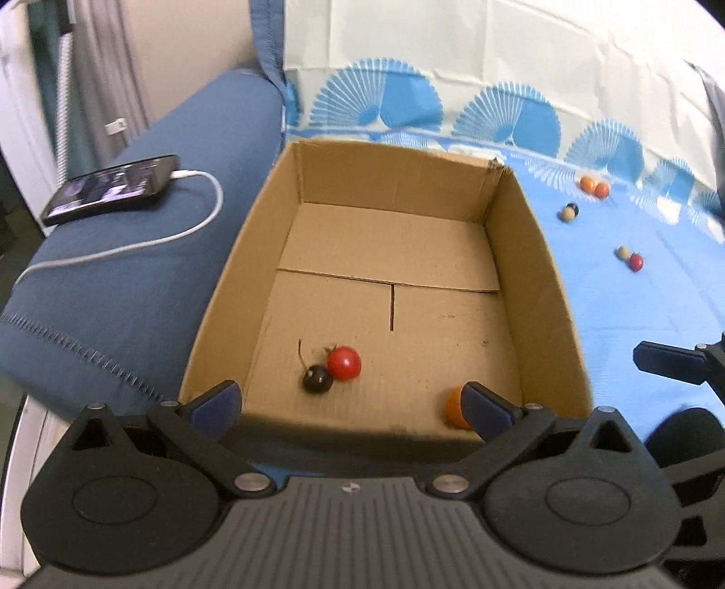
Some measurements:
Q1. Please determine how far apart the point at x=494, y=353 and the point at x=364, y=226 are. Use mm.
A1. 229 mm.

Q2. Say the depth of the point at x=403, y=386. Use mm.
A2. 307 mm.

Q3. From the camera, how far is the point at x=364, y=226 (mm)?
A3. 435 mm.

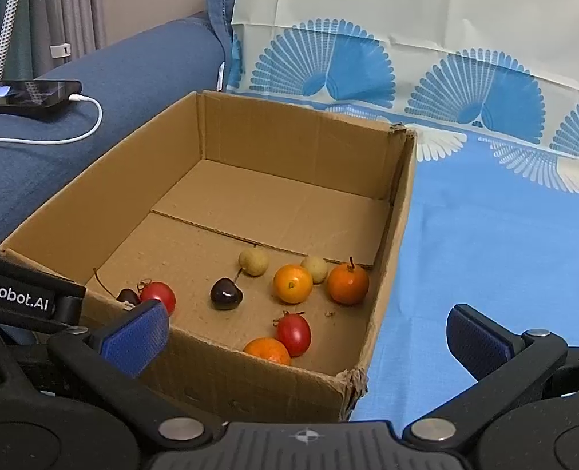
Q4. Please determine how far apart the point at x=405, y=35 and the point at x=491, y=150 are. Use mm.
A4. 257 mm.

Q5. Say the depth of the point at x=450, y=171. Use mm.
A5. 639 mm.

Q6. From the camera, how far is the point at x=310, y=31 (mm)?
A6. 722 mm.

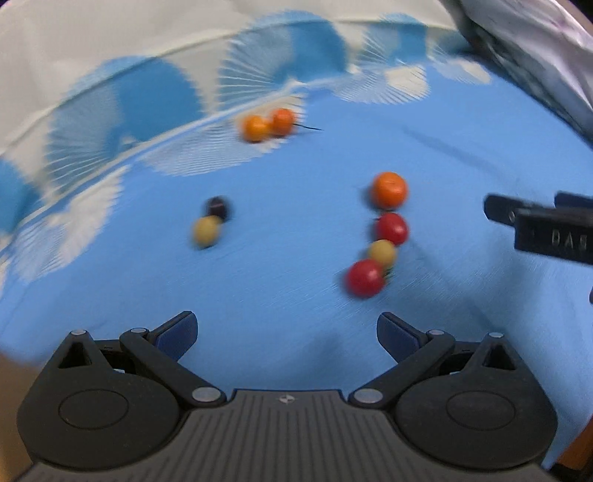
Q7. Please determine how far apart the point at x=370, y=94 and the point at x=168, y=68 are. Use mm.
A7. 328 mm.

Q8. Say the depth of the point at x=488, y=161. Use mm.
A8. 295 mm.

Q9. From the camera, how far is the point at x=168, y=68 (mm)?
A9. 314 mm.

